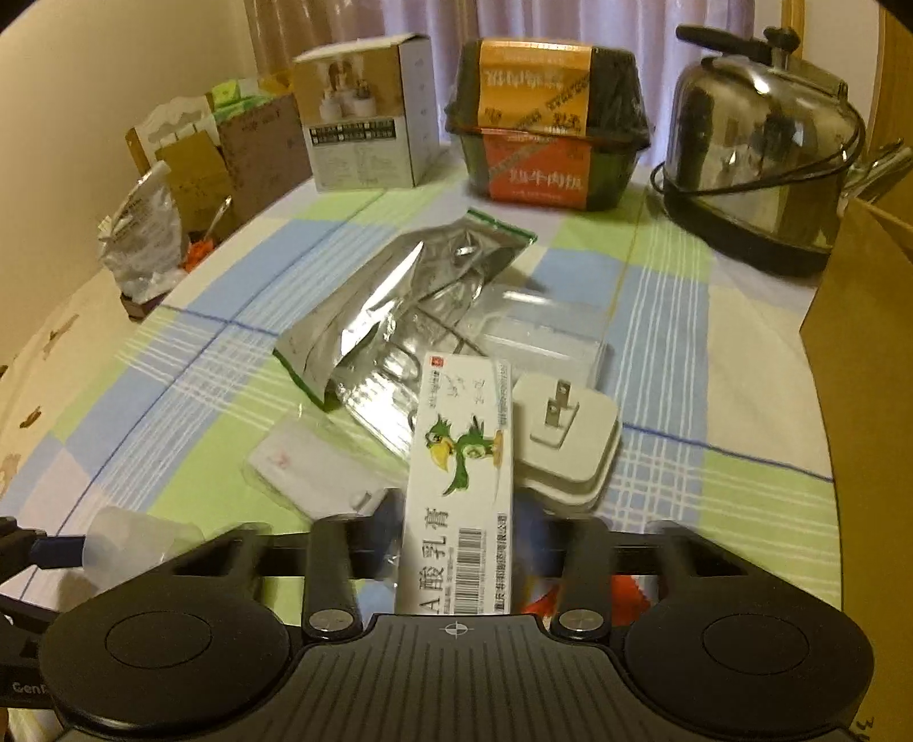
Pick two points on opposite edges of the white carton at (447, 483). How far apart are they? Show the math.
Physical span ≈ 3.8 cm
Endpoints: (408, 482), (512, 487)
Apparent span = √((512 - 408)² + (487 - 482)²) = 104 px
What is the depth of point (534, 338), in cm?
27.9
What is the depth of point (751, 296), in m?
0.297
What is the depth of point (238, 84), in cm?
93.2
